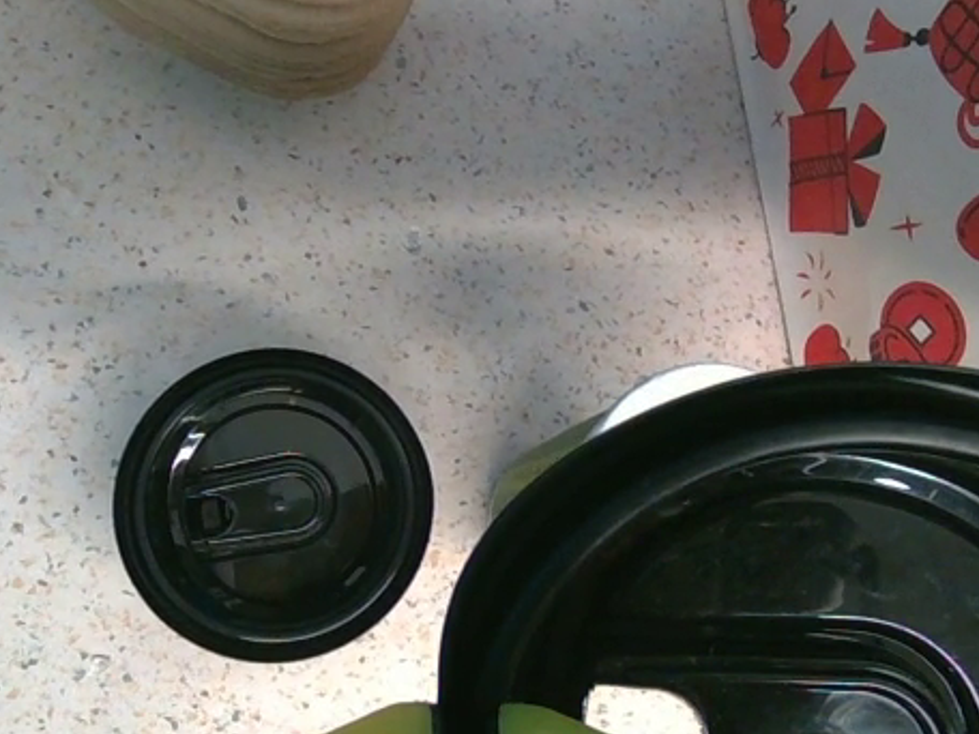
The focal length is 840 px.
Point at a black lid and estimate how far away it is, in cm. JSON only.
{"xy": [271, 507], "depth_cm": 25.3}
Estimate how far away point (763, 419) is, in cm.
8.5
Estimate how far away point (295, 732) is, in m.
0.290
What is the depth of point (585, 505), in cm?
8.6
